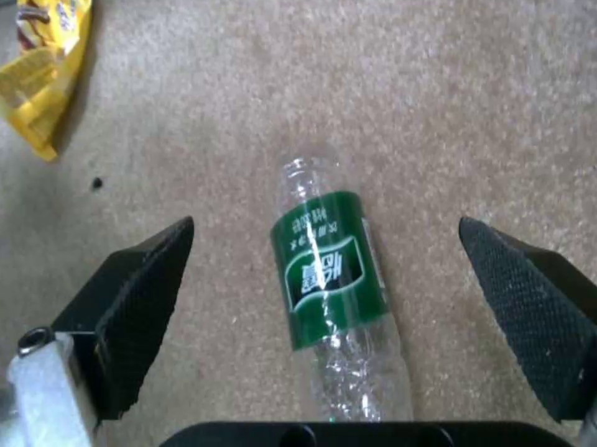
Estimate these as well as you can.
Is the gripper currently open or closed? The gripper is open.
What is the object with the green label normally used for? It is normally used for holding drinking water or another beverage.
Please give distance of the yellow snack wrapper seen at (44, 74) from the empty green-labelled plastic bottle seen at (329, 274). A rough figure will do. roughly 34 cm
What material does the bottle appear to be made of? The bottle appears to be made of clear plastic.
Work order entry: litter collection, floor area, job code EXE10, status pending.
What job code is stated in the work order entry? EXE10
